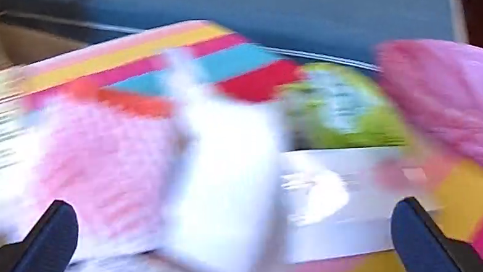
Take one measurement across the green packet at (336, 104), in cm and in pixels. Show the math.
True size ≈ 7.9 cm
Edges: (282, 107), (390, 103)
Size in pixels = √((390 - 282)² + (107 - 103)²) = 108 px
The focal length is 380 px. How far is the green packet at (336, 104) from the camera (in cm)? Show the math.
Depth = focal length × true size / size in pixels = 380 × 7.9 / 108 = 27.8 cm
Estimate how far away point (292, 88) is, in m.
0.279
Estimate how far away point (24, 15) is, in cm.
149.8
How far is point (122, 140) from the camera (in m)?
0.201
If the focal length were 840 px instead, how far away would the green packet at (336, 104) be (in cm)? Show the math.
Depth = focal length × true size / size in pixels = 840 × 7.9 / 108 = 61.4 cm
